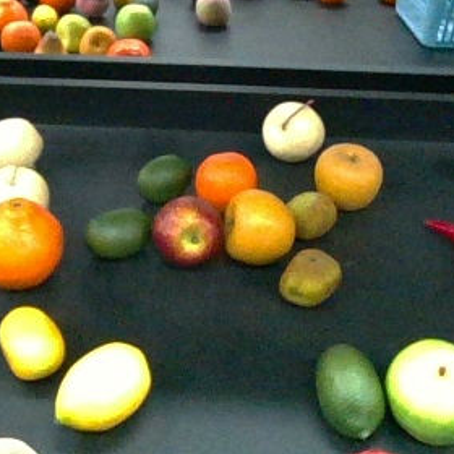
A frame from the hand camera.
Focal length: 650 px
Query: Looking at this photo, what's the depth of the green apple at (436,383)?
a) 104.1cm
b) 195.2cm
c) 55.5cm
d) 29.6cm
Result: c
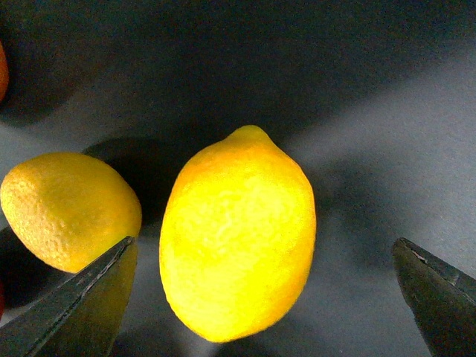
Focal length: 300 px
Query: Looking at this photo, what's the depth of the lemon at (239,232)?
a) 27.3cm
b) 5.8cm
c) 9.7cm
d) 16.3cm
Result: c
